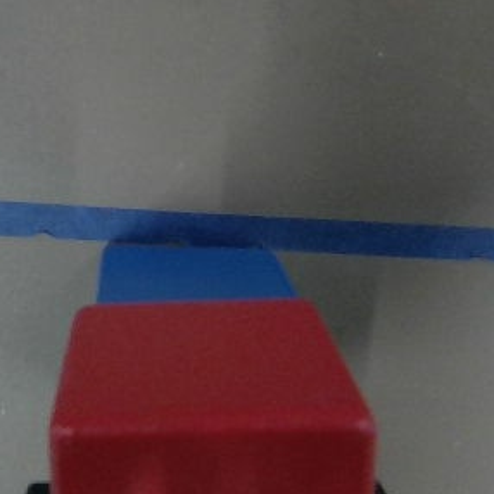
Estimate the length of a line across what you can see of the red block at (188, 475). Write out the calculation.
Actual span ~ 5.1 cm
Endpoints: (52, 475), (372, 475)
Apparent span = 372 - 52 = 320 px
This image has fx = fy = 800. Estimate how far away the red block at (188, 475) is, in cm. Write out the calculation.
Distance = focal length * actual span / apparent span = 800 * 5.1 / 320 = 12.7 cm
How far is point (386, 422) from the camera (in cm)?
24.1
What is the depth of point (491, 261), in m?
0.226
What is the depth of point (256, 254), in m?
0.218
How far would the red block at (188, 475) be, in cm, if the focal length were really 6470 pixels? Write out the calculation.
Distance = focal length * actual span / apparent span = 6470 * 5.1 / 320 = 103.1 cm
